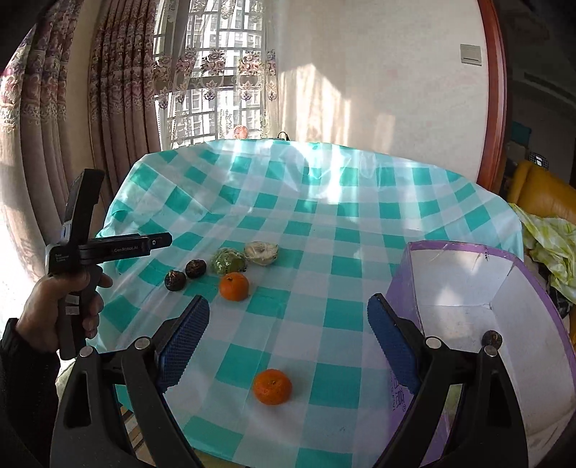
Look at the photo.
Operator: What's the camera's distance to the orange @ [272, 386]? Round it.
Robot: 18 cm
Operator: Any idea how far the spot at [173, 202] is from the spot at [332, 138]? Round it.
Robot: 93 cm
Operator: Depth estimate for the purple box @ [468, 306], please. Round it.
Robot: 28 cm
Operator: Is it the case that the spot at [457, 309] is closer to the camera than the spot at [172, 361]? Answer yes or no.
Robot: no
